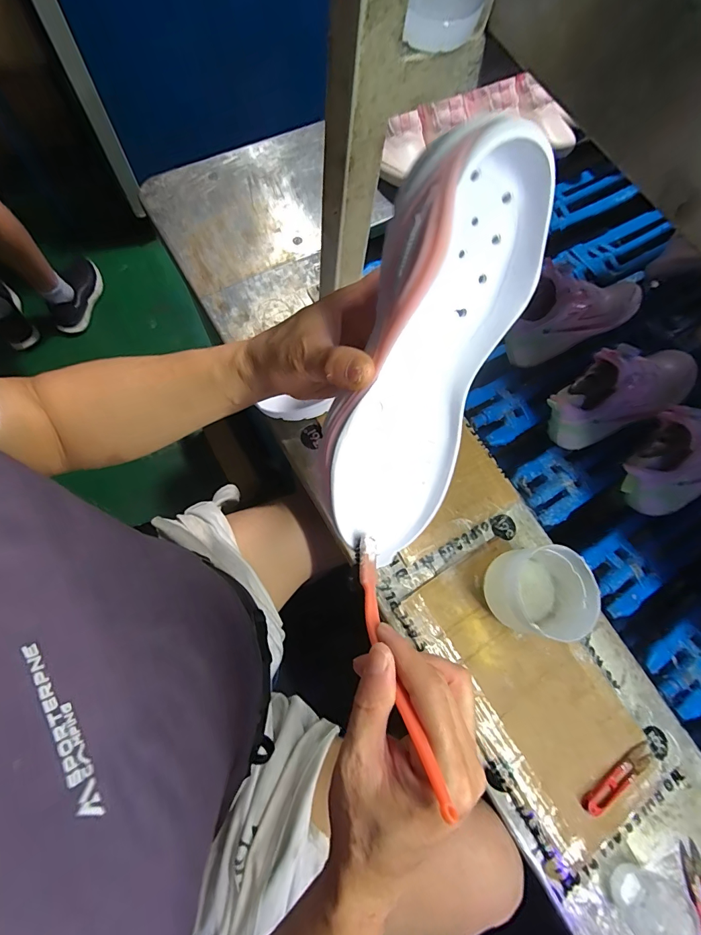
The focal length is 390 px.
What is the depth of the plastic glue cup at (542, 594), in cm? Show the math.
Edges: (483, 593), (600, 593)
Actual size ≈ 13.0 cm
Size in the image = 600 − 483 = 117 px
Depth = focal length × actual size / size in the image = 390 × 13.0 / 117 = 43.3 cm
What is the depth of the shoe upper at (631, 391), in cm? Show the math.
Edges: (548, 425), (694, 359)
Actual size ≈ 23.4 cm
Size in the image = √((694 − 548)² + (425 − 359)²) = 160 px
Depth = focal length × actual size / size in the image = 390 × 23.4 / 160 = 57.0 cm
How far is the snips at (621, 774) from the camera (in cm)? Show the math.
Edges: (649, 746), (586, 812)
Actual size ≈ 10.0 cm
Size in the image = √((649 − 586)² + (812 − 746)²) = 91 px
Depth = focal length × actual size / size in the image = 390 × 10.0 / 91 = 42.9 cm
